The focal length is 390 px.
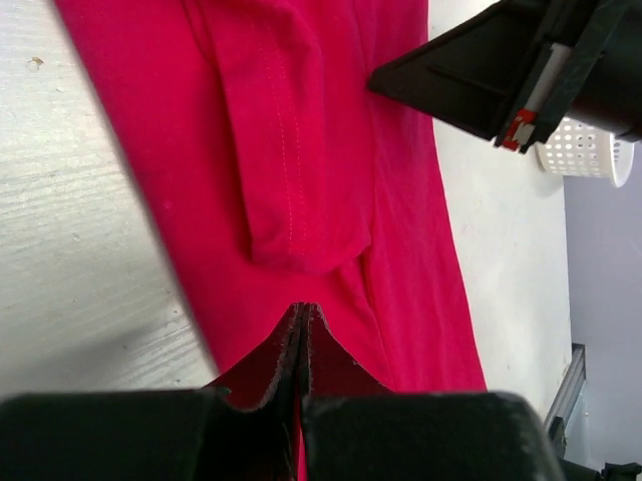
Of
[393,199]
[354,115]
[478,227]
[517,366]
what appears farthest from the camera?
[517,366]

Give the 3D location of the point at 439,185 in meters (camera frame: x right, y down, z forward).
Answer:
(0.090, -0.046, 0.313)

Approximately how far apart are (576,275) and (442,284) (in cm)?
53.5

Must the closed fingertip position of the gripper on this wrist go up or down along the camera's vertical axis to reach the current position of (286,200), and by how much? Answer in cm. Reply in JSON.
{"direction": "up", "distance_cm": 4.5}

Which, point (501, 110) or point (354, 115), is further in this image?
point (354, 115)

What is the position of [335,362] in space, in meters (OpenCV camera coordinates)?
(0.002, 0.027, 0.090)

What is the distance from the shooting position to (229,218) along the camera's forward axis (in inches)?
6.98

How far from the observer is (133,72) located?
0.480 feet

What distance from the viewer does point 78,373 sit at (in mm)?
136

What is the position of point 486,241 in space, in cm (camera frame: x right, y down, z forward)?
(16.2, -0.3, 40.0)

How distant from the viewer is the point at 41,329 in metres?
0.128

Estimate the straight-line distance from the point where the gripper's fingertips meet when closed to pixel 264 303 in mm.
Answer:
50

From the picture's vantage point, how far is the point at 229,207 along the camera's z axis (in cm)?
17.7

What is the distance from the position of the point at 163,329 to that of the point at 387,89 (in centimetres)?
17.6

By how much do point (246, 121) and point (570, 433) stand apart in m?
0.783

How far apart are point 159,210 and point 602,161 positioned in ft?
1.676

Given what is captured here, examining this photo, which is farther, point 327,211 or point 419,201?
point 419,201

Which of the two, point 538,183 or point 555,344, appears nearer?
point 538,183

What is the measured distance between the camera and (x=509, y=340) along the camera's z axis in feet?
1.501

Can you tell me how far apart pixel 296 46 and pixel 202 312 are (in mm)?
128

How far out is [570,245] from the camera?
0.703m

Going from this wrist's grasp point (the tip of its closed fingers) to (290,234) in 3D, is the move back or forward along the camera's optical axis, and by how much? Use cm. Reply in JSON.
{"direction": "forward", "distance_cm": 3.9}

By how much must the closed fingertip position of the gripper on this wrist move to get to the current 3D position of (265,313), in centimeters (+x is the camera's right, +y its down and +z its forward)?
(-2.3, 1.0, 4.5)

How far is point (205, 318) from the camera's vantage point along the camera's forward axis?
170 millimetres

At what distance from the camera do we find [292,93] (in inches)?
7.19

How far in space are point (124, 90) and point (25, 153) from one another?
0.041 meters

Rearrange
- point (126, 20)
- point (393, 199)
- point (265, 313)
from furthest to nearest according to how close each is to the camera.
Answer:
point (393, 199)
point (265, 313)
point (126, 20)
